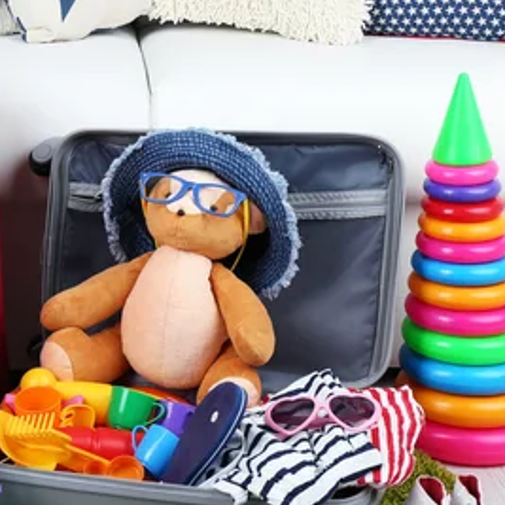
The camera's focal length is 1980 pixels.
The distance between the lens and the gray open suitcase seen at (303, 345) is 2.81 m.
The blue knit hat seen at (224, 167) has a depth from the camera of 2.64 m.
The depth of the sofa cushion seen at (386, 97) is 2.85 m.
